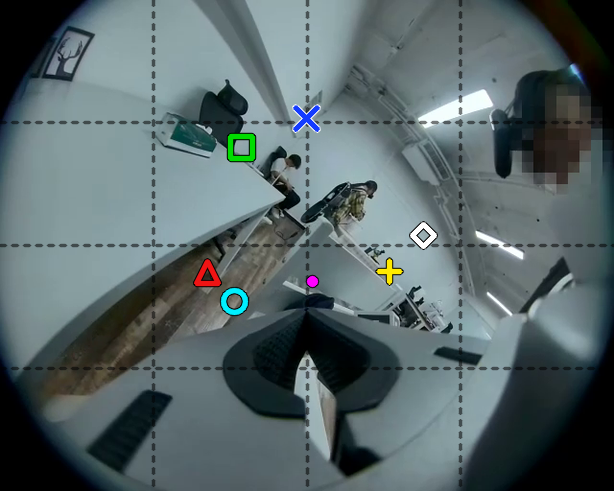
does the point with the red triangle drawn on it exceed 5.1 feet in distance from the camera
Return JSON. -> {"answer": false}
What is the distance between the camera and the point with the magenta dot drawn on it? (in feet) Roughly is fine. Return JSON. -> {"answer_ft": 1}
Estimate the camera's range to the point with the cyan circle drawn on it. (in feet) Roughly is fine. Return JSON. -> {"answer_ft": 3}
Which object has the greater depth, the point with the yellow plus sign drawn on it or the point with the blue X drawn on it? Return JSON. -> {"answer": "point with the yellow plus sign drawn on it"}
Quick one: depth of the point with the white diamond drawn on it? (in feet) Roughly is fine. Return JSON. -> {"answer_ft": 10}
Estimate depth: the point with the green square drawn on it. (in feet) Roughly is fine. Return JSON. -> {"answer_ft": 5}
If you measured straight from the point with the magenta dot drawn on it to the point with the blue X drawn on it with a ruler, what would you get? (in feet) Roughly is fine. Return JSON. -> {"answer_ft": 9}
